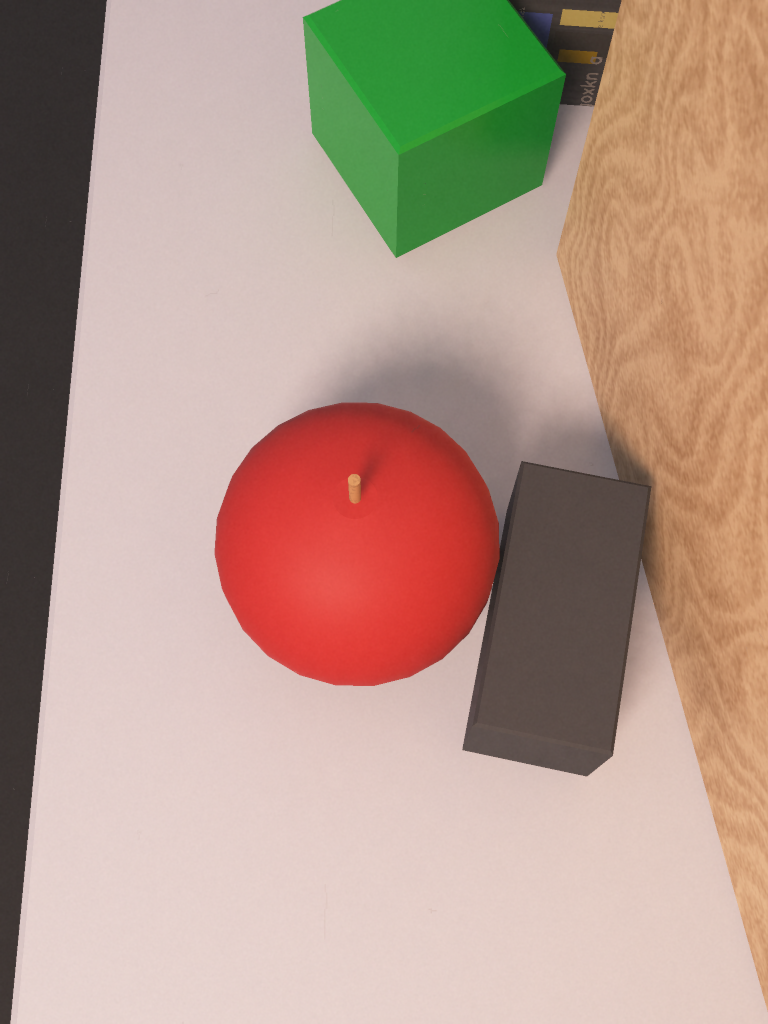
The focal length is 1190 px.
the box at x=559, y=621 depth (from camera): 26 centimetres
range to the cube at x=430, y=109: 29 centimetres
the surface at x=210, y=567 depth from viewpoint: 30 centimetres
